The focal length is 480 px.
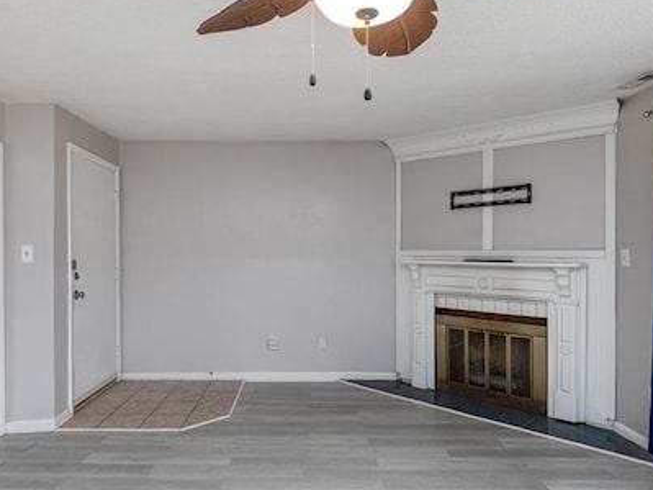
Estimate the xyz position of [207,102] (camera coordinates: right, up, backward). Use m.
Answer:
(-0.86, 1.02, -3.42)

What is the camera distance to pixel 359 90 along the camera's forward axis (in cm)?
323

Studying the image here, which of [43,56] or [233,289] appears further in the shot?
[233,289]

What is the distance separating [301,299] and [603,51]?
10.5 feet

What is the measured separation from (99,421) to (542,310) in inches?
141

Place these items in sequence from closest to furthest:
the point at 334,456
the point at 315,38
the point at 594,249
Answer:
the point at 315,38 < the point at 334,456 < the point at 594,249

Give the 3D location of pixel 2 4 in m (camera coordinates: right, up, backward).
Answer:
(-1.37, 1.02, -2.00)

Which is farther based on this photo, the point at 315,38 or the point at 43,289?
the point at 43,289

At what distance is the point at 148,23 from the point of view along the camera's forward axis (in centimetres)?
220

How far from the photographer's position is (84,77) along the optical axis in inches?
114

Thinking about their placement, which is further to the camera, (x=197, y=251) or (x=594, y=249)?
(x=197, y=251)

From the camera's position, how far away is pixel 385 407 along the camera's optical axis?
3.98 meters

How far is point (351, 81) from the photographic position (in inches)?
120

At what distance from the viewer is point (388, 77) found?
2982mm

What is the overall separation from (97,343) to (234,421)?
155 centimetres

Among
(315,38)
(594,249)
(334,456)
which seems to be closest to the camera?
(315,38)

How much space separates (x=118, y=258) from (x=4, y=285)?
138cm

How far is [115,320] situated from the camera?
15.1ft

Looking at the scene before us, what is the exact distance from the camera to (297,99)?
337cm

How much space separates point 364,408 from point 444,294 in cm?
130

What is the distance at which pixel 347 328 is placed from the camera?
4.80 m

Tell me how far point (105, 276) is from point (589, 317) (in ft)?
13.4

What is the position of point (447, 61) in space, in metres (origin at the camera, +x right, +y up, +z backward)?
(0.67, 1.02, -2.72)
